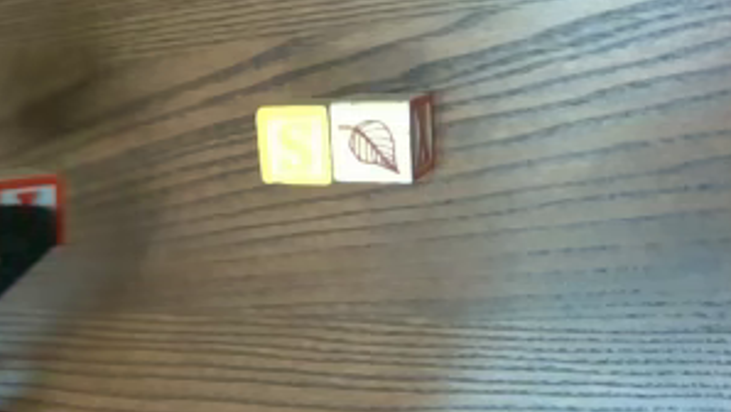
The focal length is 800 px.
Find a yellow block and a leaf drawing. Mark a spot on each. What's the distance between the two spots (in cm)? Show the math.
Yellow block: at (295, 126), depth ≈ 29.9 cm
Leaf drawing: at (371, 141), depth ≈ 28.7 cm
Offset across the image ≈ 2.8 cm
Depth offset = 29.9 − 28.7 = 1.2 cm
Total distance = √(offset across the image² + depth offset²) = √(2.8² + 1.2²) = 3.0 cm
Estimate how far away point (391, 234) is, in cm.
32.3
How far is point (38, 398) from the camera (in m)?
0.436
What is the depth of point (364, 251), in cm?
33.0
